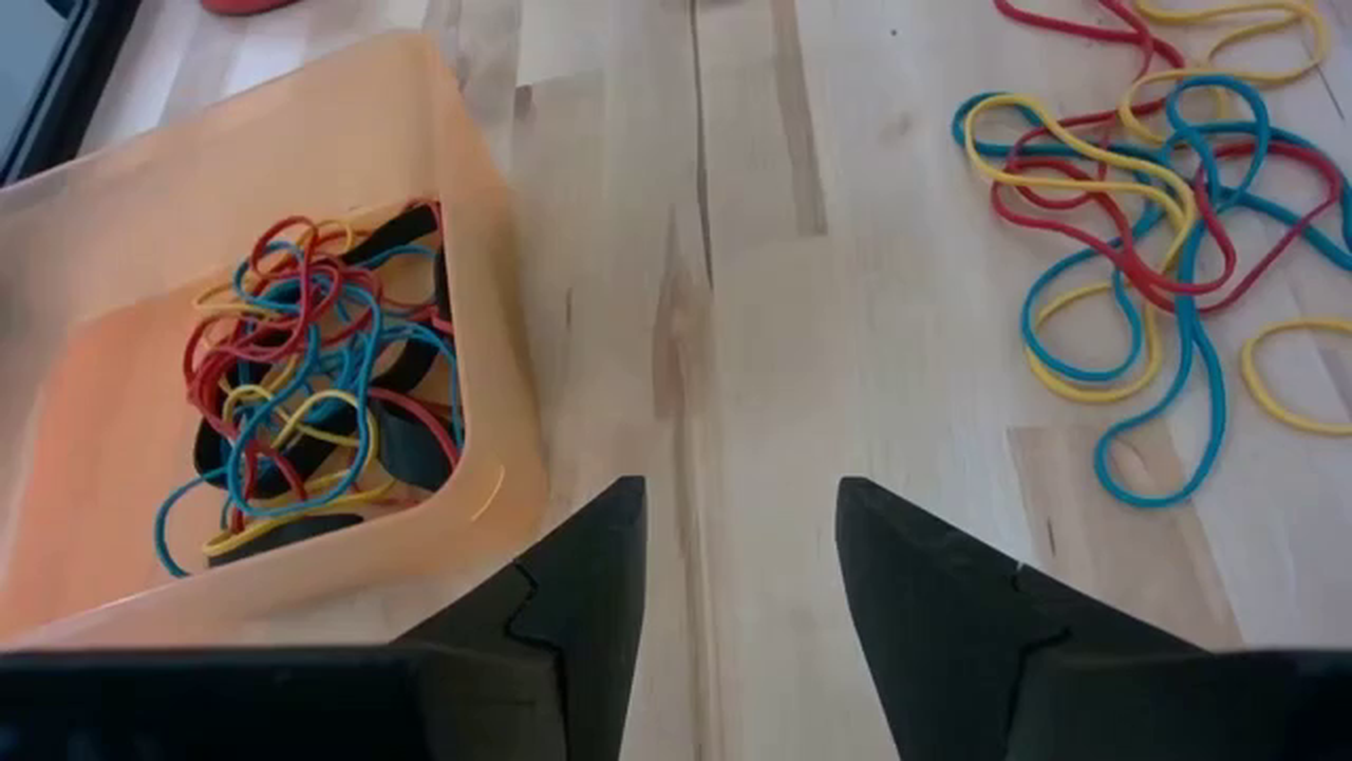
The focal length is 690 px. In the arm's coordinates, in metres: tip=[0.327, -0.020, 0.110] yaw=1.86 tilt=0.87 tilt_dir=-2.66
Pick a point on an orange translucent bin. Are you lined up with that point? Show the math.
Orange translucent bin: at (345, 140)
Where the gripper would land, going straight down: (794, 618)
Offset right in the picture ≈ -0.161 m
Offset up in the picture ≈ 0.179 m
Picture right, in the arm's axes = (cos(yaw), sin(yaw)) = (cos(1.86), sin(1.86)) = (-0.285, 0.958)
Picture up, in the arm's axes = (-sin(yaw), cos(yaw)) = (-0.958, -0.285)
Move = offset right × picture right + offset up × picture up = -0.161 × (-0.285, 0.958) + 0.179 × (-0.958, -0.285) = (-0.126, -0.205) m
New position = tip + move = (0.327, -0.020) + (-0.126, -0.205) = (0.201, -0.225) m
Length of the move = √((-0.126)² + (-0.205)²) = 0.241 m
Lined up (within 0.02 m)? 0.241 ≥ 0.02, so no
